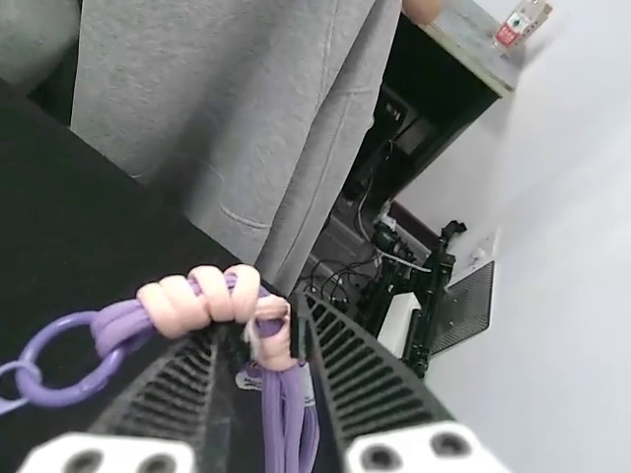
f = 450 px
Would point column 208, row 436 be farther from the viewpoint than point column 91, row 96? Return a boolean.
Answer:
False
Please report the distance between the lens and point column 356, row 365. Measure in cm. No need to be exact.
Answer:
10 centimeters.
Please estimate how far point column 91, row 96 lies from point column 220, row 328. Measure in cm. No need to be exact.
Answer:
Just about 42 centimeters.
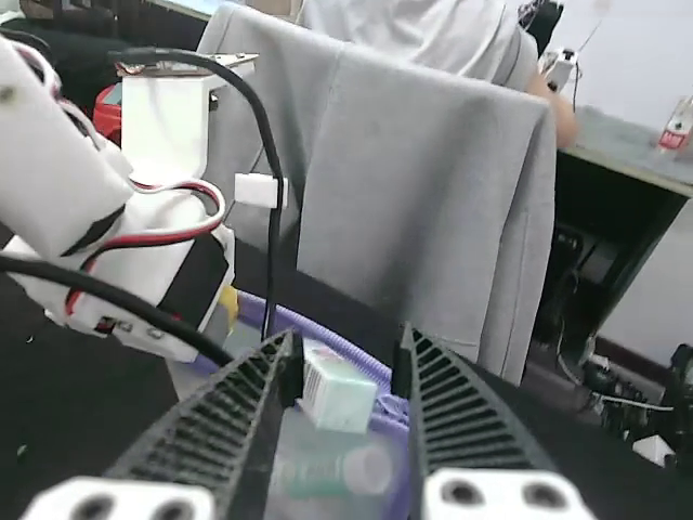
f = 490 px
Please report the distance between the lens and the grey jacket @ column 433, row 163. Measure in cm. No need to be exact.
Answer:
57 centimeters.
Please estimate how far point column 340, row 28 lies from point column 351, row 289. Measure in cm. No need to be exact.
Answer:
Just about 36 centimeters.
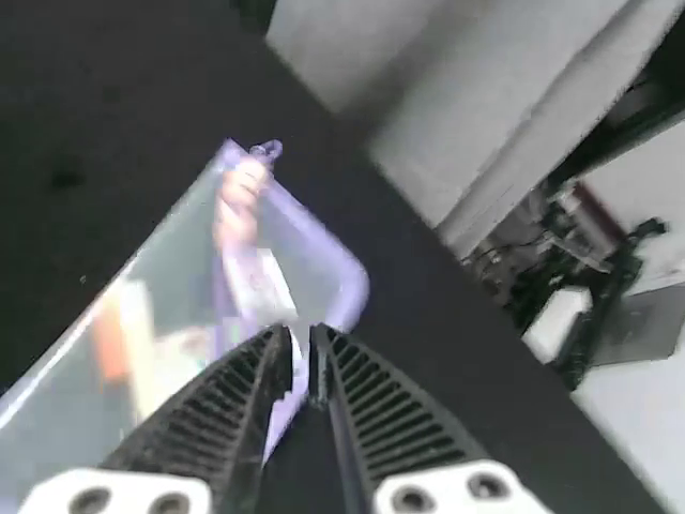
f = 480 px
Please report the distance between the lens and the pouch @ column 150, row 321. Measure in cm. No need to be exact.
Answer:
29 centimeters.
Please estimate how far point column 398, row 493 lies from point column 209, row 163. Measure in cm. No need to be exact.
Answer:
Just about 29 centimeters.
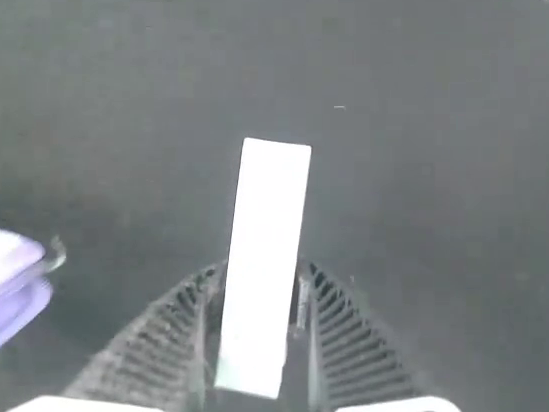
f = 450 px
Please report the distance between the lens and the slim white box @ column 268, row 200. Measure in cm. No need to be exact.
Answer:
12 centimeters.
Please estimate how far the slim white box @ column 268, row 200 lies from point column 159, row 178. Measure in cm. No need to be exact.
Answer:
Just about 13 centimeters.
